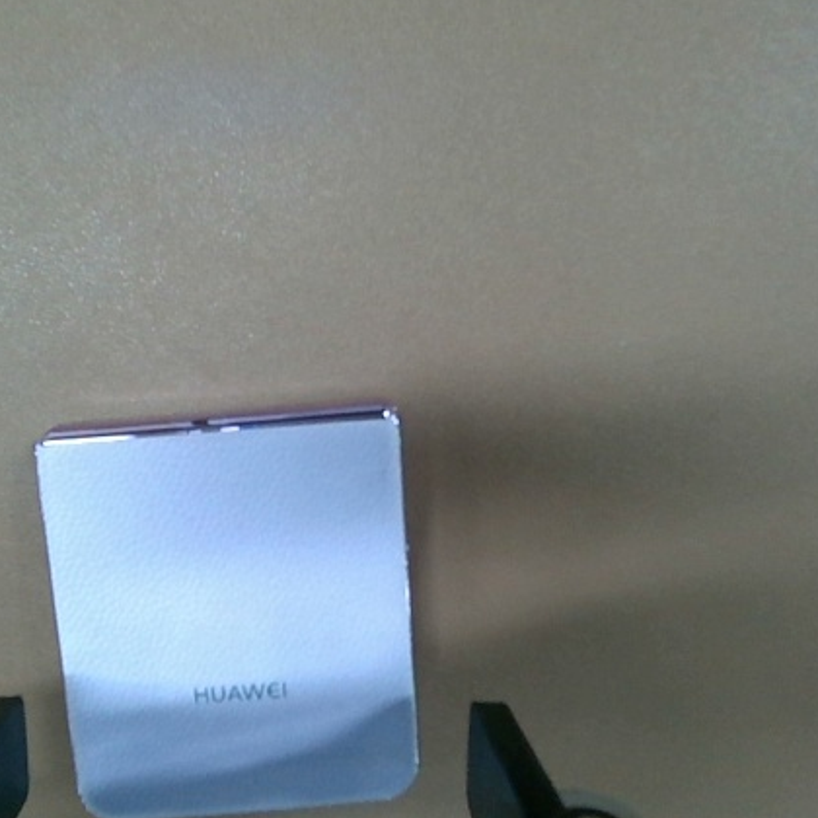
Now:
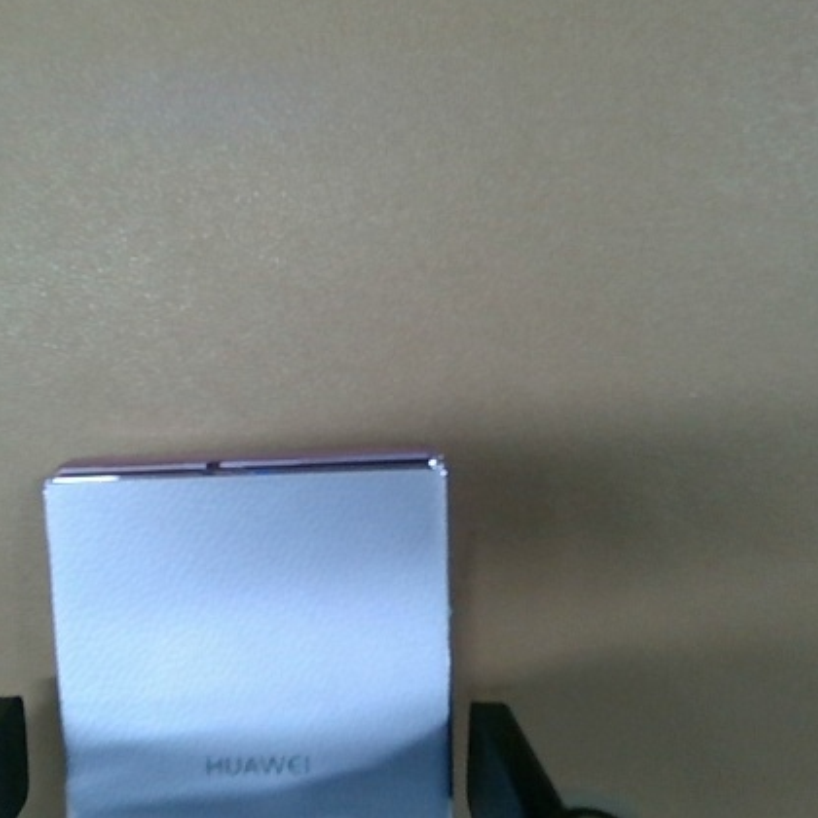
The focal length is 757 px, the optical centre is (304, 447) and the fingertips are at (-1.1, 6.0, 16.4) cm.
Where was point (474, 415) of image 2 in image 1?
[425, 370]
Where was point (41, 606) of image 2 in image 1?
[39, 561]
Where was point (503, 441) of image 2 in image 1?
[454, 393]
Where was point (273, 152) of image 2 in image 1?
[231, 135]
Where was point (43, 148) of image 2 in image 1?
[18, 139]
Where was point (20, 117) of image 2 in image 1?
out of view
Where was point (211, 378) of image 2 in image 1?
[183, 346]
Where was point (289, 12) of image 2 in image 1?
[239, 3]
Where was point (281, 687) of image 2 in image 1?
[258, 622]
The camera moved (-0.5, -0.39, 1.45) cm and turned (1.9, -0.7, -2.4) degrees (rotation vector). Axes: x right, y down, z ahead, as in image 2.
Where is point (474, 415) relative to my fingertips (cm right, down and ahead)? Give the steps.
Same point in image 1: (425, 370)
Lens distortion: small
With the camera's turn undone = (425, 370) rotated by (-1.9, 0.7, 2.4) degrees = (437, 400)
Parallax in x = 437 − 474 = -37 px
Pixels from centre = 437 − 304 = 133 px
Depth = (focal length × move right − pixels from centre × move ahead) ÷ parallax = (757 × (-0.5) − 133 × 1.45) ÷ (-37) = (-378.5 − 192.85) ÷ (-37) = -571.35 ÷ (-37) = 15.4 cm
Right of the camera = (x − centre x) × depth ÷ focal length = (474 − 304) × 15.4 ÷ 757 = 3.5 cm
Down from the camera = (y − centre y) × depth ÷ focal length = (415 − 447) × 15.4 ÷ 757 = -0.7 cm
Offset = (right, down, depth) − fingertips = (3.5, -0.7, 15.4) − (-1.1, 6.0, 16.4) = (4.6, -6.7, -1.0) cm
Is that point where the fingertips would close? no
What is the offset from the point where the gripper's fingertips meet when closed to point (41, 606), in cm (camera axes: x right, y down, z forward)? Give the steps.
Same point in image 1: (39, 561)
Lens distortion: small
With the camera's turn undone = (39, 561) rotated by (-1.9, 0.7, 2.4) degrees = (43, 575)
Parallax in y = 575 − 606 = -31 px
Pixels from centre = 575 − 447 = 128 px
Depth = (focal length × move down − pixels from centre × move ahead) ÷ parallax = (757 × (-0.39) − 128 × 1.45) ÷ (-31) = (-295.23 − 185.6) ÷ (-31) = -480.83 ÷ (-31) = 15.5 cm
Right of the camera = (x − centre x) × depth ÷ focal length = (41 − 304) × 15.5 ÷ 757 = -5.4 cm
Down from the camera = (y − centre y) × depth ÷ focal length = (606 − 447) × 15.5 ÷ 757 = 3.3 cm
Offset = (right, down, depth) − fingertips = (-5.4, 3.3, 15.5) − (-1.1, 6.0, 16.4) = (-4.3, -2.7, -0.9) cm
Is that point where the fingertips would close? no
